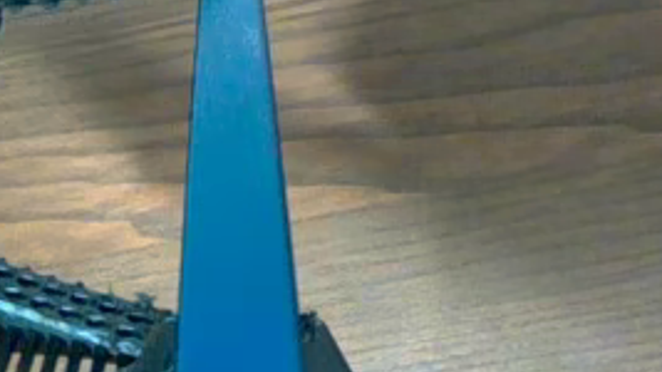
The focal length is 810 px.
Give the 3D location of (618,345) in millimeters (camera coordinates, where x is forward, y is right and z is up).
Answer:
(264, 87, -48)

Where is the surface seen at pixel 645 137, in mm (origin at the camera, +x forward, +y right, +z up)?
(278, 103, 17)

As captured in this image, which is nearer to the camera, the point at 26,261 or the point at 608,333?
the point at 608,333

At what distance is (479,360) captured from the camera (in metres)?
0.270

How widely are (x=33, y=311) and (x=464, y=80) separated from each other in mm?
186

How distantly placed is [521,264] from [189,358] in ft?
0.722

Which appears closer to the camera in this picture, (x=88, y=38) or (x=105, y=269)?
(x=105, y=269)

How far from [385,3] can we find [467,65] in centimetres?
4.0

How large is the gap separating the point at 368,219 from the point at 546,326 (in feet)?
0.218

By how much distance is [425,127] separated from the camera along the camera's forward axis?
29.3 cm

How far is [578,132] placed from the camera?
0.928ft

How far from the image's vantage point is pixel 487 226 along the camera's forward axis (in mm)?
280

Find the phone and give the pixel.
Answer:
[239, 167]

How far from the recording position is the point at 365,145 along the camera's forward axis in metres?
0.296

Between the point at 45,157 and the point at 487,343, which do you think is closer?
the point at 487,343

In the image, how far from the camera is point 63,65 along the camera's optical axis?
1.080ft

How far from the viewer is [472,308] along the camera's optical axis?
0.275 metres

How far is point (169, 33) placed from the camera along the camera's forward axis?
323mm
